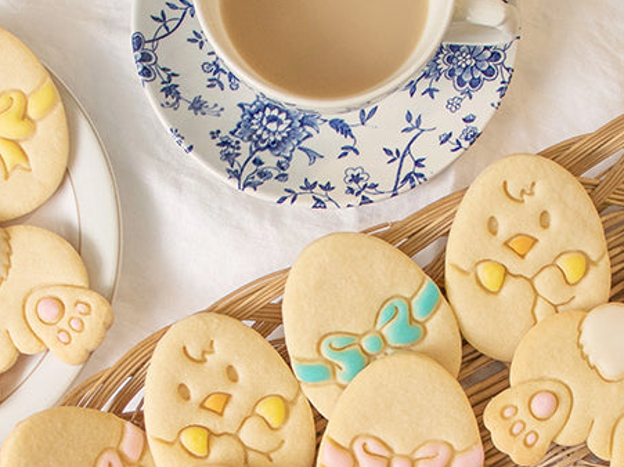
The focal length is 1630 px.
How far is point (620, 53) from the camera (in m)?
0.662
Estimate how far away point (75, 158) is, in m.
0.633
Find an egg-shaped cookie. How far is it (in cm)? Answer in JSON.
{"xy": [401, 460], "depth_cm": 59.0}
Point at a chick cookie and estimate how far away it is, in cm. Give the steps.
Pixel: (523, 252)
Edge pixels: (484, 354), (556, 163)
Size in the image = sqrt((556 - 484)**2 + (354 - 163)**2) = 204 px
Actual size ~ 7.5 cm
Depth = focal length * actual size / size in the image = 1630 * 7.5 / 204 = 59.9 cm
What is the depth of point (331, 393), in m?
0.597
